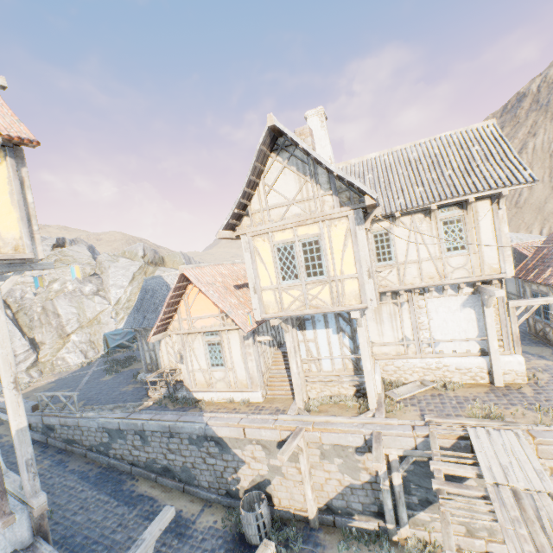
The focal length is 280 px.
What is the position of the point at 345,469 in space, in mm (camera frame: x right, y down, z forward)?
(2271, 6384, 9141)

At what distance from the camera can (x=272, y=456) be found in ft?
32.9

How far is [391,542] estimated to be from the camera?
855cm

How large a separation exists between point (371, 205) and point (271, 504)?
11062mm

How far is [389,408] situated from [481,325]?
4.86 m

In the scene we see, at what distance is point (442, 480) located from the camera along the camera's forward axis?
6371 millimetres

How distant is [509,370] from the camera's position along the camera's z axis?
1027 cm

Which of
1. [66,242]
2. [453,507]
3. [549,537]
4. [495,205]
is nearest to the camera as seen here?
[549,537]

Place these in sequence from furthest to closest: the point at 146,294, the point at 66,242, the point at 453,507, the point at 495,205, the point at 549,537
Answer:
the point at 66,242 > the point at 146,294 > the point at 495,205 > the point at 453,507 > the point at 549,537

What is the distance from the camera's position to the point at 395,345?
1175 centimetres

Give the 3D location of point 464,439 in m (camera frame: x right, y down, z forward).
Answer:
(5.33, 4.62, 7.84)

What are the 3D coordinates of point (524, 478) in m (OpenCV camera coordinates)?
(5.44, 4.42, 6.05)

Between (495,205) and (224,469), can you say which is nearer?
(495,205)

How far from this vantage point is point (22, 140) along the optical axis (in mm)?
6973

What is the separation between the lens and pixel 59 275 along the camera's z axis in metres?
37.9

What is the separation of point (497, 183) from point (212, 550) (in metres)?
15.5

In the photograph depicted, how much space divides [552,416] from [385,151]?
11140 mm

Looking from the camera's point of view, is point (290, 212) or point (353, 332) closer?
point (290, 212)

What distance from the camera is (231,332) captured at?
1241 centimetres

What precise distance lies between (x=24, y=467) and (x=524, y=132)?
88130 mm

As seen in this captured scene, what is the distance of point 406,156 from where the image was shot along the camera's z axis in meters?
11.9

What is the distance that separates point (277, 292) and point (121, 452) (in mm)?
10948

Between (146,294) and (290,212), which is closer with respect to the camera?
(290,212)
